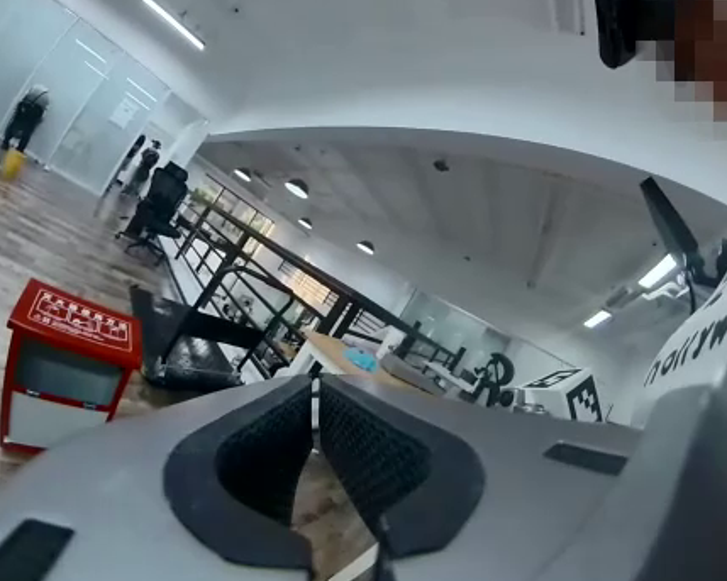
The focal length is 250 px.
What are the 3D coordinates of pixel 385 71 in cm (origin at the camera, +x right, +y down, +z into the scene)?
(29.9, -202.4, 192.6)

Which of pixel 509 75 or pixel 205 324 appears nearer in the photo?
pixel 205 324

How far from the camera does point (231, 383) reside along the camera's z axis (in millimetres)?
1363

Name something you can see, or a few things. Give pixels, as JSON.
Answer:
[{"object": "box", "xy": [72, 363]}]

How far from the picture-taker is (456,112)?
145.1cm

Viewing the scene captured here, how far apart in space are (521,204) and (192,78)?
6.086 meters

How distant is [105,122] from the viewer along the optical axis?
7.604ft

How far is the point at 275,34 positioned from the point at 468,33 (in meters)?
2.824

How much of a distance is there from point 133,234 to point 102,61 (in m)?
3.219

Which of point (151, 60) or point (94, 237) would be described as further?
point (151, 60)

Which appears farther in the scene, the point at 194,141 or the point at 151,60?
the point at 194,141

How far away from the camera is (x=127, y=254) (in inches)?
79.06

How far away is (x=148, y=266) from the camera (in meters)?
2.164

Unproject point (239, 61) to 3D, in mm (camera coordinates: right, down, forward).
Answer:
(-2050, -4077, 3118)

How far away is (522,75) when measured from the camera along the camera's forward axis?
4.253 ft

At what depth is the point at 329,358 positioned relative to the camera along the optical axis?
100.9 cm

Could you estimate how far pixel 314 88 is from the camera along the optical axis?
2.434m

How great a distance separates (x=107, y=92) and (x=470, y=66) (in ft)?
17.069
